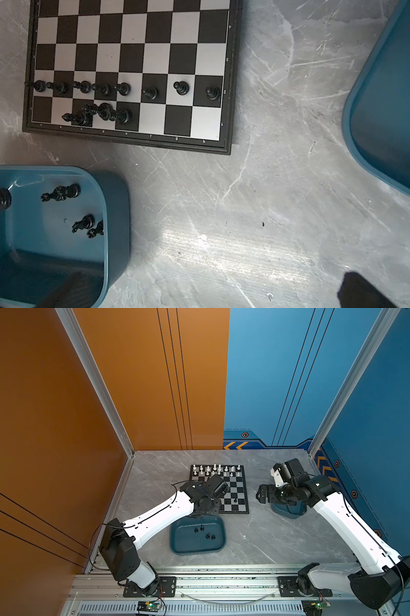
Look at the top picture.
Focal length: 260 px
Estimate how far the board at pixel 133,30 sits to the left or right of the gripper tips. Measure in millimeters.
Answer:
Probably 100 mm left.
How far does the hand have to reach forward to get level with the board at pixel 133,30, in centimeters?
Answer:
Close to 29.6 cm.
